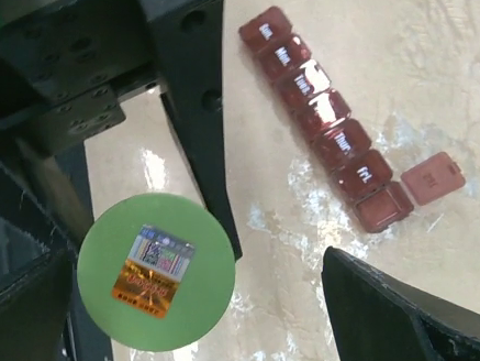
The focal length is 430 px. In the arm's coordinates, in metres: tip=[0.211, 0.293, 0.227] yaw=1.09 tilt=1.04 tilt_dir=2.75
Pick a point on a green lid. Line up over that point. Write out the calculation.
Green lid: at (155, 243)
Where the gripper would land: (195, 257)
Gap right in the image: about -0.010 m
Gap up in the image: about 0.004 m
Image right, in the arm's axes = (cos(yaw), sin(yaw)) = (cos(1.09), sin(1.09)) = (0.462, 0.887)
Image up, in the arm's axes = (-sin(yaw), cos(yaw)) = (-0.887, 0.462)
Move = gap right * image right + gap up * image up = -0.010 * (0.462, 0.887) + 0.004 * (-0.887, 0.462) = (-0.008, -0.007) m
Target = tip + move = (0.211, 0.293) + (-0.008, -0.007) = (0.203, 0.286) m
Length of the move = sqrt((-0.008)^2 + (-0.007)^2) = 0.011 m
Lined up to begin with (within 0.02 m)? 0.011 < 0.02, so yes
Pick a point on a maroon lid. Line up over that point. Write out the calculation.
Maroon lid: at (270, 28)
Where the gripper would land: (195, 257)
Gap right in the image: about 0.031 m
Gap up in the image: about 0.192 m
Image right, in the arm's axes = (cos(yaw), sin(yaw)) = (cos(1.09), sin(1.09)) = (0.462, 0.887)
Image up, in the arm's axes = (-sin(yaw), cos(yaw)) = (-0.887, 0.462)
Move = gap right * image right + gap up * image up = 0.031 * (0.462, 0.887) + 0.192 * (-0.887, 0.462) = (-0.156, 0.116) m
Target = tip + move = (0.211, 0.293) + (-0.156, 0.116) = (0.055, 0.409) m
Length of the move = sqrt((-0.156)^2 + 0.116^2) = 0.194 m
Lined up to begin with (within 0.02 m)? 0.194 >= 0.02, so no
